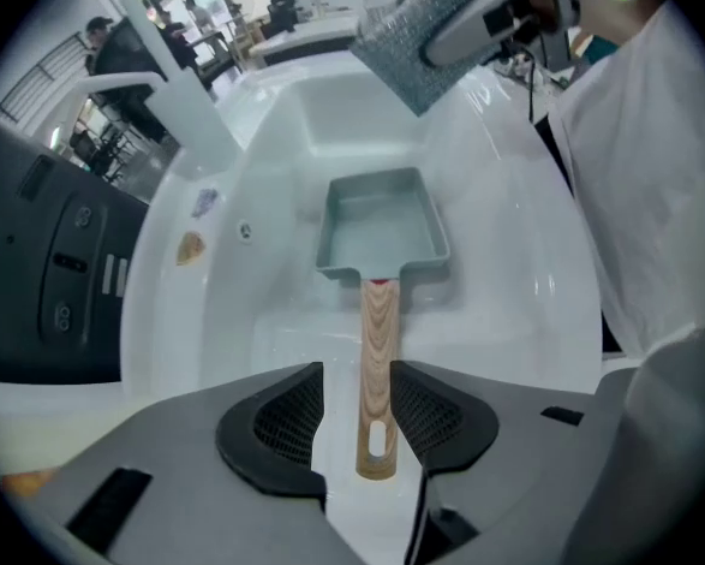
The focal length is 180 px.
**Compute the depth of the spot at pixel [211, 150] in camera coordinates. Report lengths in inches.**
5.6 in

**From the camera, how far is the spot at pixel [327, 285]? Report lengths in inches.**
9.5 in

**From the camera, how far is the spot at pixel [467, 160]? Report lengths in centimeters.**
20.3 cm

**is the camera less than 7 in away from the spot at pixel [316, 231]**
no

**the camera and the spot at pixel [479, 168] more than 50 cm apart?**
no

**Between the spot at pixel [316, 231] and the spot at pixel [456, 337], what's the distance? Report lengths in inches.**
10.2 in

